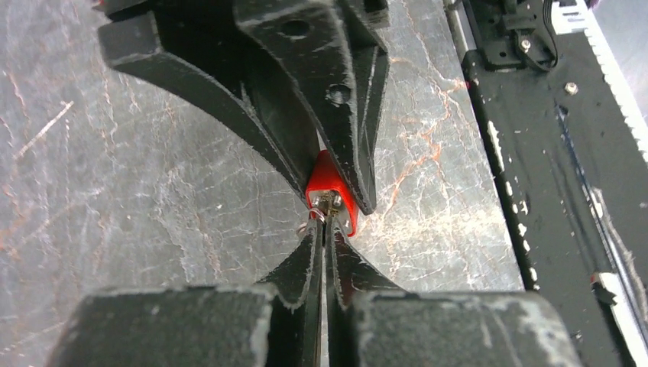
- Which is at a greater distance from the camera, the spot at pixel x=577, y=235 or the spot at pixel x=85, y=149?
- The spot at pixel x=85, y=149
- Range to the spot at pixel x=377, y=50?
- 14.1 cm
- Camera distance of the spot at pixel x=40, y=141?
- 29.8 cm
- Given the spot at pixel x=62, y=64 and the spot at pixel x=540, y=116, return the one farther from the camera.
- The spot at pixel x=62, y=64
